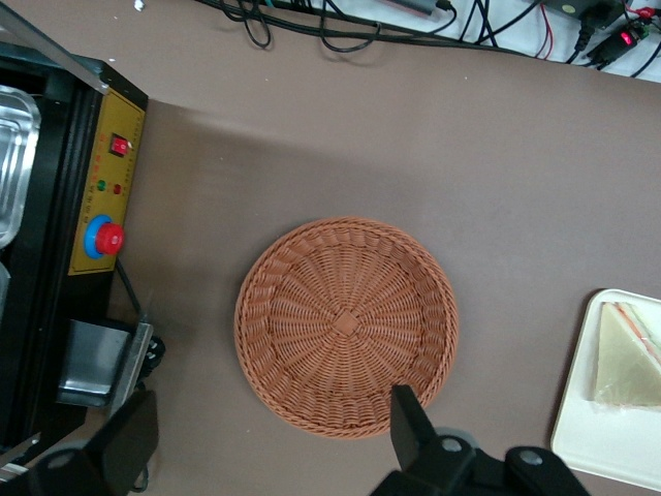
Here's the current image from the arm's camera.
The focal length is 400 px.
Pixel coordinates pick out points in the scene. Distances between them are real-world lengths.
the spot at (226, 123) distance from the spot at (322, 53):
17.2 cm
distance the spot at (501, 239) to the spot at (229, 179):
40.2 cm
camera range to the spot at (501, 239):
57.6 cm
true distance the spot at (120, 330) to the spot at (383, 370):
35.7 cm
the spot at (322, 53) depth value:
57.7 cm
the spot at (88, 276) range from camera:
51.2 cm
